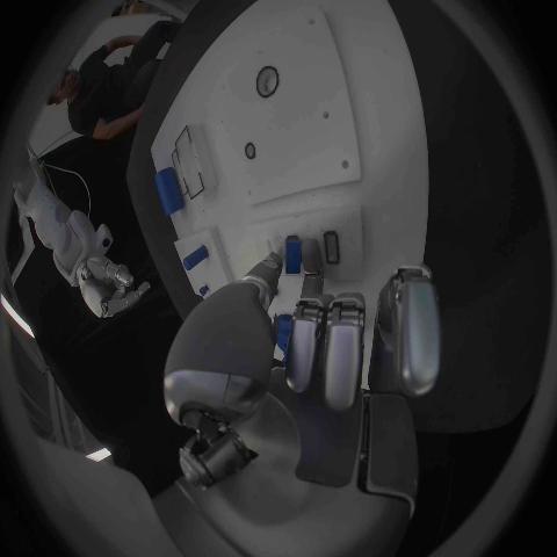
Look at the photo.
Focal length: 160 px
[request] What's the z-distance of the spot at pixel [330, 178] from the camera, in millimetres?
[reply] 103 millimetres.
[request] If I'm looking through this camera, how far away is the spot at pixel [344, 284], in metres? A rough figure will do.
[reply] 0.15 metres.
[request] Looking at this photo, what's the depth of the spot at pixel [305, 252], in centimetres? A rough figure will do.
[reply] 13 centimetres.
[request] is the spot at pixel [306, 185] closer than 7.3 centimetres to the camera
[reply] No.
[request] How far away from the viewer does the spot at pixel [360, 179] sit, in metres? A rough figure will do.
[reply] 0.09 metres.
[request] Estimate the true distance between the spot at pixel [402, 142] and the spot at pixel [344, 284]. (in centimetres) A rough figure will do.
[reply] 11 centimetres.
